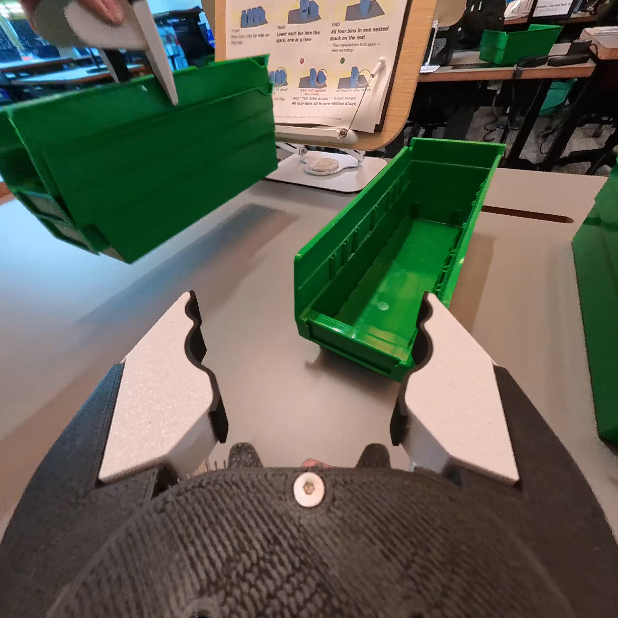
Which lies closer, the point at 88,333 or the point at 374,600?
the point at 374,600

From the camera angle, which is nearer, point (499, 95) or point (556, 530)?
point (556, 530)

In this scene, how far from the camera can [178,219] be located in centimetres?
29.3

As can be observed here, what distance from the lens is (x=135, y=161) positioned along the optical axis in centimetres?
23.5

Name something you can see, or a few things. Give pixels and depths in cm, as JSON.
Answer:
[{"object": "single empty green bin", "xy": [394, 267], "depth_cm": 32.2}, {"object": "grey table", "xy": [100, 317], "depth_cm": 30.6}, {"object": "stand", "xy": [394, 97], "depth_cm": 34.1}]

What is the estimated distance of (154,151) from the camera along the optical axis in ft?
0.806

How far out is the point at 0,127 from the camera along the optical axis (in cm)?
22.1

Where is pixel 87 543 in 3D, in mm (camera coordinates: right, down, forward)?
(-39, 41, 46)

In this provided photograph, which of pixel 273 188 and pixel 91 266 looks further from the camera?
pixel 273 188

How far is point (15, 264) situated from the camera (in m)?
0.398

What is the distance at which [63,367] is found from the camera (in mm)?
262

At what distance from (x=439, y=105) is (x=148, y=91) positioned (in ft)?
5.465

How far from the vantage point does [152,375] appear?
7.8 cm

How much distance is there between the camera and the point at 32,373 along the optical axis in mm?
259

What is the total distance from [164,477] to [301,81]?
495mm

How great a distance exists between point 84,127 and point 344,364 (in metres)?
0.284

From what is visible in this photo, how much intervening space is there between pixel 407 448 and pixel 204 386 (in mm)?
60

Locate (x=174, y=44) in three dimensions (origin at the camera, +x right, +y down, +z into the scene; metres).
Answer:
(-1.890, -3.714, 3.646)
